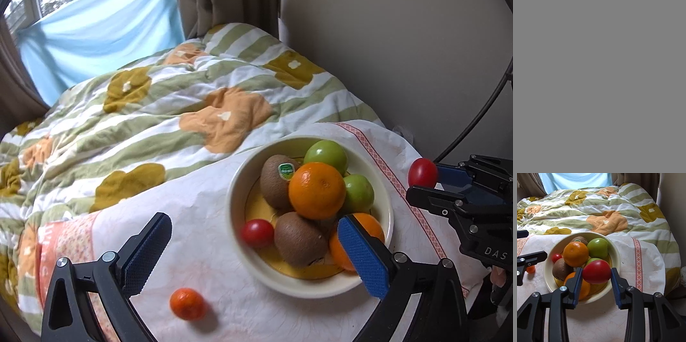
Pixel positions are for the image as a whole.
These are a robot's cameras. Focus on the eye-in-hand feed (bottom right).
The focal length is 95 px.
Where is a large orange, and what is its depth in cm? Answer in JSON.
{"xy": [576, 254], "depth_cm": 18.8}
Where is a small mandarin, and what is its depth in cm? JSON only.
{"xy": [531, 269], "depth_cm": 23.8}
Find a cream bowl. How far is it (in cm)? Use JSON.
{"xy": [548, 269], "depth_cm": 22.7}
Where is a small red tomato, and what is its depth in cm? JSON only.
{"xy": [556, 257], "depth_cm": 24.0}
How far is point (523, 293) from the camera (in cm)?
21.0
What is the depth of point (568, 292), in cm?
7.5
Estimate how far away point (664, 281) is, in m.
0.158
